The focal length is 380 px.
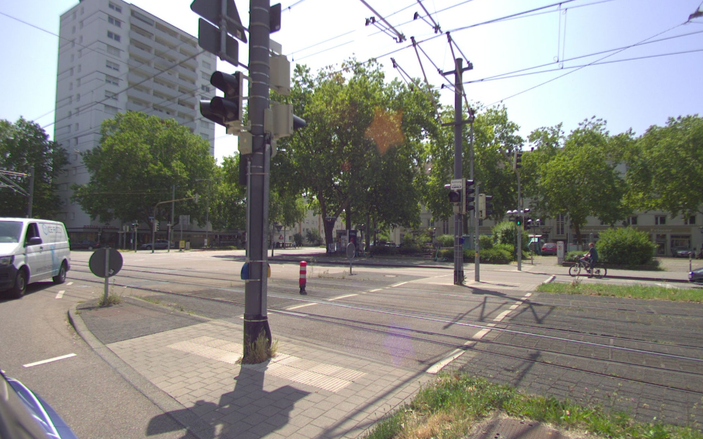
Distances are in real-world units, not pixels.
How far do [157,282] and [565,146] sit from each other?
5373cm

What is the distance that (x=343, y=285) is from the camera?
41.3 ft

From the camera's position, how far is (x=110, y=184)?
2323 inches

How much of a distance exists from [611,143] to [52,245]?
182 ft

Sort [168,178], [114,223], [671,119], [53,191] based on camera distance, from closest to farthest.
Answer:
[671,119]
[168,178]
[114,223]
[53,191]

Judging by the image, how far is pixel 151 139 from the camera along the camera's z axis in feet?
198

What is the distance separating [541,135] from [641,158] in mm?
12326

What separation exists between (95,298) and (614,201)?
49.2 metres

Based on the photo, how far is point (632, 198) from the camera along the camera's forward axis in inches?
2116

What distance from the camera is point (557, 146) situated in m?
55.1

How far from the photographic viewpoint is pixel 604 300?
9.43 metres

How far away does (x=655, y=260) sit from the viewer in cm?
2283

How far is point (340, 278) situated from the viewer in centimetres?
1444

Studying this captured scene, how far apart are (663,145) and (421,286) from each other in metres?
47.1

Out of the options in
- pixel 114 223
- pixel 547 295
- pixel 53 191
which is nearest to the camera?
pixel 547 295

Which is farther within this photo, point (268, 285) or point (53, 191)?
point (53, 191)

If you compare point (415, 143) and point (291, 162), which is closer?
point (291, 162)

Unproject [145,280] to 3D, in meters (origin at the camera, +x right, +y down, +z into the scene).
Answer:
(-7.56, 2.19, 13.99)

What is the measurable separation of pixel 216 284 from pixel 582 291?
437 inches

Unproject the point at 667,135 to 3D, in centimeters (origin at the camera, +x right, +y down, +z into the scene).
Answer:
(3737, -962, 4591)

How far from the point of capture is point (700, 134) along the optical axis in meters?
42.5

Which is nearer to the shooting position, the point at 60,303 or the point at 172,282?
the point at 60,303

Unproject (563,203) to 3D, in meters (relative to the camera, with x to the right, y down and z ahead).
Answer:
(29.89, -2.15, 54.45)
